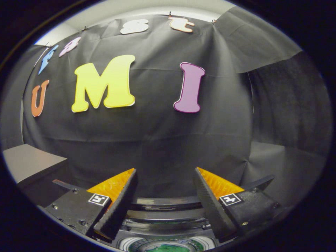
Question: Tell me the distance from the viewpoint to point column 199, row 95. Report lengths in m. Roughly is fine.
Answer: approx. 0.55 m

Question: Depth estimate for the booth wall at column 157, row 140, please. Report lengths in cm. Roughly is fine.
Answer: approx. 55 cm

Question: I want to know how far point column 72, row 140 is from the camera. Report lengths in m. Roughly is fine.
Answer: approx. 0.46 m

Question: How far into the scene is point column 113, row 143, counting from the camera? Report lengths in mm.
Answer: approx. 512 mm

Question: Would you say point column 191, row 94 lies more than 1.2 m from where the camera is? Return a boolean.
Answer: false

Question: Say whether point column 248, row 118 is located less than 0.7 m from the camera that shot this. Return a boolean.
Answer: true

